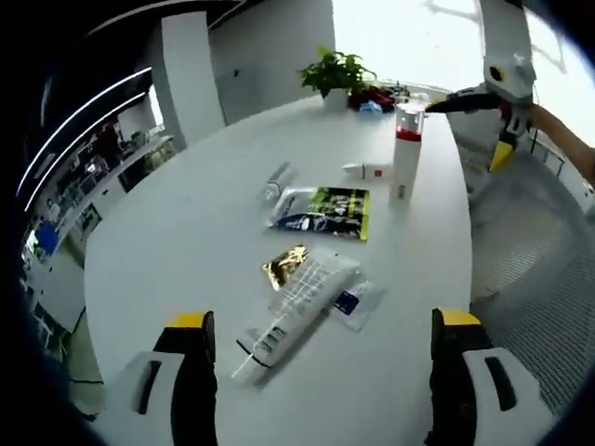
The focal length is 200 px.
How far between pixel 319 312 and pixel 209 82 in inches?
118.04

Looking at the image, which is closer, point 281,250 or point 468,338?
point 468,338

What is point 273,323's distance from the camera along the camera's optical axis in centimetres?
17.1

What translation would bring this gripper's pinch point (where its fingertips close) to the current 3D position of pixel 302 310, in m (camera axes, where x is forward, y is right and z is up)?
(0.059, -0.012, -0.030)

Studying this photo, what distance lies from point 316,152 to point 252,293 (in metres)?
0.395

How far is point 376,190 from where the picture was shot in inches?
13.82

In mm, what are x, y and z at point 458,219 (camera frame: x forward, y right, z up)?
(277, 244, 16)

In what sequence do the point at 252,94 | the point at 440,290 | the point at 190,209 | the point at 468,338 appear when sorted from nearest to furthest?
the point at 468,338 → the point at 440,290 → the point at 190,209 → the point at 252,94

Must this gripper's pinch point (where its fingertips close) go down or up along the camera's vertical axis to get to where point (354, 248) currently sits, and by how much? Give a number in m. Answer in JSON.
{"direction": "up", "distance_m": 0.024}

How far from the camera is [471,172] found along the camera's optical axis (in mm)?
1074

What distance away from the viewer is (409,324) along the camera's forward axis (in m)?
0.180

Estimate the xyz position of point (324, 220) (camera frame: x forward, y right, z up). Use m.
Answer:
(0.301, 0.011, 0.013)

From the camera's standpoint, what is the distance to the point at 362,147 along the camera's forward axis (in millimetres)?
501

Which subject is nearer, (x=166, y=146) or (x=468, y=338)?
(x=468, y=338)

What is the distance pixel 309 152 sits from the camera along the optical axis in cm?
49.8

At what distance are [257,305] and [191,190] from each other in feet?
1.332

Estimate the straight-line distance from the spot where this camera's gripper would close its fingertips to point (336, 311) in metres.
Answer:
0.091

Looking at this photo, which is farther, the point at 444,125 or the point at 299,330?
the point at 444,125

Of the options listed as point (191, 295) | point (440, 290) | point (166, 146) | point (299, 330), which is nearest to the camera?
point (299, 330)

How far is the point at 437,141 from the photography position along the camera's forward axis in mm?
537

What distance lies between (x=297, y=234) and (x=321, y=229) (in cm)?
3.6

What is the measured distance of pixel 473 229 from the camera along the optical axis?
10.76 inches

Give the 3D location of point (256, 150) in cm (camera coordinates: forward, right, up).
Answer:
(56.5, -19.3, 24.6)

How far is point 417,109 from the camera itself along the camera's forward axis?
0.704ft

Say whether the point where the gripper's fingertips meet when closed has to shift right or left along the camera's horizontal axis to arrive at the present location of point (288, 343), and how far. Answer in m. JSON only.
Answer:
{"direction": "left", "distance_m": 0.026}

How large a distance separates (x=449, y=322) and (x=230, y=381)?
21.2 cm

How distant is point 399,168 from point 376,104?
2.345ft
